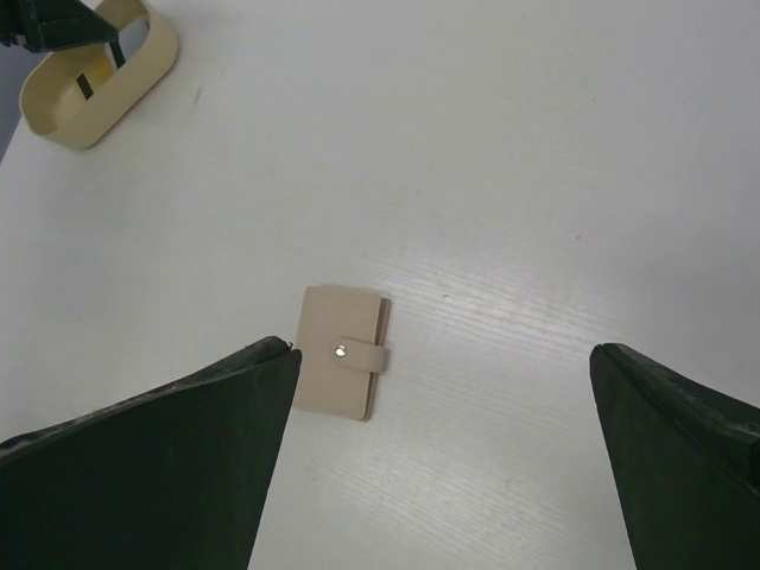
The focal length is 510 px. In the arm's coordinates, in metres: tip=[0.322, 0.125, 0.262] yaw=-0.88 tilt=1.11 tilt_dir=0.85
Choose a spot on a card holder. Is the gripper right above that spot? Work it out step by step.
Card holder: at (344, 314)
Spot straight below the gripper: (547, 374)
Gap right in the picture ≈ -0.168 m
Gap up in the picture ≈ 0.052 m
Picture right, in the arm's axes = (cos(yaw), sin(yaw)) = (cos(-0.88), sin(-0.88)) = (0.637, -0.771)
Picture up, in the arm's axes = (-sin(yaw), cos(yaw)) = (0.771, 0.637)
Move = gap right * picture right + gap up * picture up = -0.168 * (0.637, -0.771) + 0.052 * (0.771, 0.637) = (-0.067, 0.163) m
New position = tip + move = (0.322, 0.125) + (-0.067, 0.163) = (0.255, 0.288) m
Length of the move = sqrt((-0.067)^2 + 0.163^2) = 0.176 m
Lined up (within 0.02 m)? 0.176 >= 0.02, so no
